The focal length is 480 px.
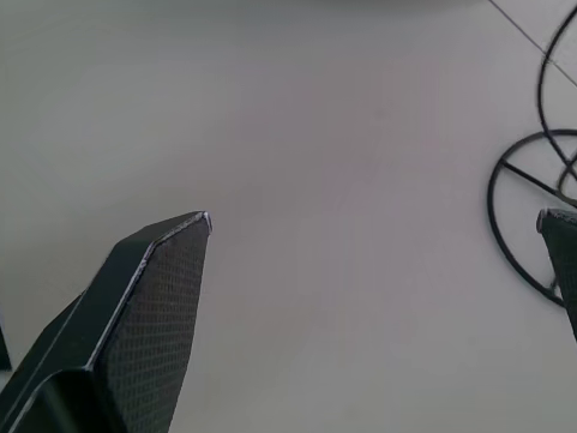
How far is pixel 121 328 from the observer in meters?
0.063

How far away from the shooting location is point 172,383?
79 millimetres

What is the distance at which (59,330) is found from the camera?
0.063m

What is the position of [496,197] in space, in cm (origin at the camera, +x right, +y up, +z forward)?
(12.4, 1.2, 27.8)

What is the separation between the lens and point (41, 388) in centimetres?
5.7

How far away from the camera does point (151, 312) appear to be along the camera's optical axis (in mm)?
71

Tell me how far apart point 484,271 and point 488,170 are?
6.8 centimetres

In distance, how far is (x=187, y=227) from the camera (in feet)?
0.294

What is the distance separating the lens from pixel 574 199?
11.06 inches

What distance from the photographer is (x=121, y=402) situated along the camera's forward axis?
2.46 inches

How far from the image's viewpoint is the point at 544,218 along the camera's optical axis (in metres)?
0.102

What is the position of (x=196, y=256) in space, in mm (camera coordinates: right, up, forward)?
(-18, -8, 94)

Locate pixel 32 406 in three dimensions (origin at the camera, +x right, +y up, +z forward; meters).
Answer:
(-0.029, -0.022, 0.056)

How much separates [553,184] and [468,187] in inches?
2.21
